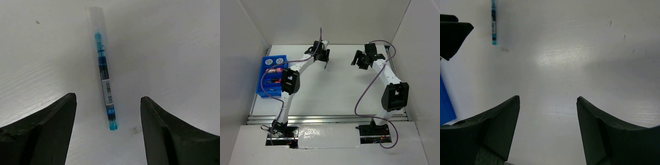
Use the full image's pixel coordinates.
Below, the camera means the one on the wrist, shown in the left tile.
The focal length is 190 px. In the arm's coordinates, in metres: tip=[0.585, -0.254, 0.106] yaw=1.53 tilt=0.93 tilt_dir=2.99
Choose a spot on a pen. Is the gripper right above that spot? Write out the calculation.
Pen: at (104, 81)
Where the gripper would land: (101, 93)
Offset right in the picture ~ 0.003 m
Offset up in the picture ~ 0.015 m
Picture right, in the arm's axes = (cos(yaw), sin(yaw)) = (cos(1.53), sin(1.53)) = (0.041, 0.999)
Picture up, in the arm's axes = (-sin(yaw), cos(yaw)) = (-0.999, 0.041)
Move = offset right * picture right + offset up * picture up = 0.003 * (0.041, 0.999) + 0.015 * (-0.999, 0.041) = (-0.015, 0.004) m
Target = tip + move = (0.585, -0.254) + (-0.015, 0.004) = (0.570, -0.250) m
Distance to move = sqrt((-0.015)**2 + 0.004**2) = 0.016 m
Lined up (within 0.02 m)? 0.016 < 0.02, so yes
